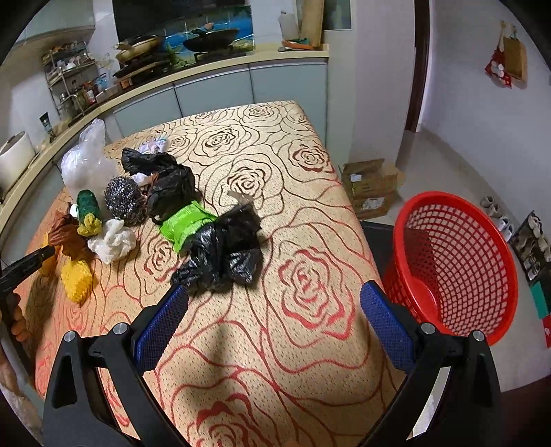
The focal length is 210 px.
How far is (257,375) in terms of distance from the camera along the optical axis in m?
0.118

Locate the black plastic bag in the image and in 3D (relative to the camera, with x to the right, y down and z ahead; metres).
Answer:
[224,254], at (-0.038, 0.022, 0.158)

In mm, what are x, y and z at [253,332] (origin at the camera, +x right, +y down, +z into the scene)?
(-14, 77, 139)

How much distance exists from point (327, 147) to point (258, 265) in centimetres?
113.0

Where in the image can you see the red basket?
(455,261)

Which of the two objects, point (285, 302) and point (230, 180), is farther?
point (230, 180)

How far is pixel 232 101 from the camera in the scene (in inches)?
34.56

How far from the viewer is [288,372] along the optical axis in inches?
4.65

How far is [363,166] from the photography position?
0.965 meters

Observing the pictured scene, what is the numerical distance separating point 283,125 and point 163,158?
23.8 centimetres

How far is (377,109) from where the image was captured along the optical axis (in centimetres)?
74.7

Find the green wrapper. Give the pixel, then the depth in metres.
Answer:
(186,227), 0.178 metres

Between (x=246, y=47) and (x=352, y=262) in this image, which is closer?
(x=352, y=262)

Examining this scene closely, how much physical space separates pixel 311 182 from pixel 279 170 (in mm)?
47

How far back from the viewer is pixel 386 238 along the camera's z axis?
38.6cm

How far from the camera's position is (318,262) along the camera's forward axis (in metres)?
0.171

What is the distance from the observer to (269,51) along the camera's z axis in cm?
84.2

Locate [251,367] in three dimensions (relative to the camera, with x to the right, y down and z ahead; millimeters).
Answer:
(-15, 98, 122)

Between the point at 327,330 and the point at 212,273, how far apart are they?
0.093 m

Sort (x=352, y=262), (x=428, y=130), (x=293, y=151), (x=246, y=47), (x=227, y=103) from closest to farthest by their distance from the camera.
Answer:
1. (x=352, y=262)
2. (x=293, y=151)
3. (x=227, y=103)
4. (x=246, y=47)
5. (x=428, y=130)
